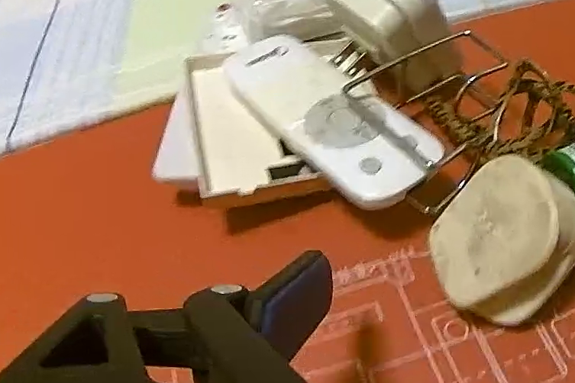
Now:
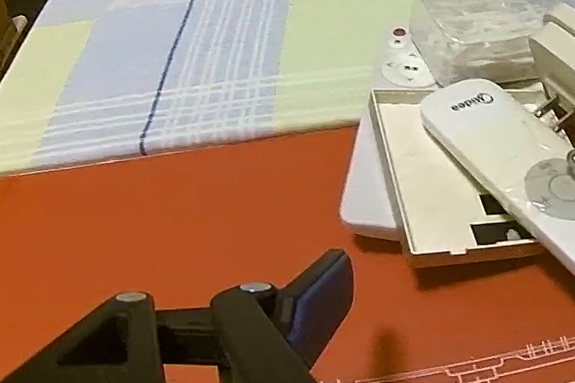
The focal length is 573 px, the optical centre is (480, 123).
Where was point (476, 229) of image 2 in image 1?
[273, 171]
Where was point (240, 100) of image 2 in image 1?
[90, 91]
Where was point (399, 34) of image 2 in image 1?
[223, 9]
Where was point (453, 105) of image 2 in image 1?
[251, 61]
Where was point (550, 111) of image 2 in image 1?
[349, 56]
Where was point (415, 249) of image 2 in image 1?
[207, 192]
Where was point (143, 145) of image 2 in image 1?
[9, 144]
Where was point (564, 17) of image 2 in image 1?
out of view
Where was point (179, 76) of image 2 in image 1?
[40, 79]
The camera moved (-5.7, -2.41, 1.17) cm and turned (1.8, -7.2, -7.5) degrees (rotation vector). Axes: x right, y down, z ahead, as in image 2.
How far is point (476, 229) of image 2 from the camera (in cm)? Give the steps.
Match in image 1: (273, 171)
Lens distortion: too large to triangulate
Depth ≈ 21.6 cm
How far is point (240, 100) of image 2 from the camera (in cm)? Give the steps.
Match in image 1: (90, 91)
Lens distortion: too large to triangulate
Depth ≈ 28.7 cm
